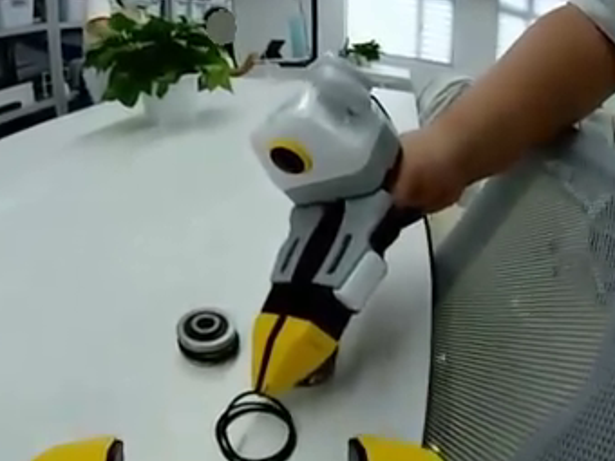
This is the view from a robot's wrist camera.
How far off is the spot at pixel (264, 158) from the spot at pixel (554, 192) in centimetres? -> 23.5
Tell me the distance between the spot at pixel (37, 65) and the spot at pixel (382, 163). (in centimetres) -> 295.4
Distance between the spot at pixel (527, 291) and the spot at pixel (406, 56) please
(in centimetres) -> 533.4
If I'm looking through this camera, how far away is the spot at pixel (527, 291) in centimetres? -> 24.9
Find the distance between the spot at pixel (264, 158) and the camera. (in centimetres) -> 23.0
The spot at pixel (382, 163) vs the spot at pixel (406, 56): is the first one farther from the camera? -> no
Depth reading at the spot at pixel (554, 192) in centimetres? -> 27.0
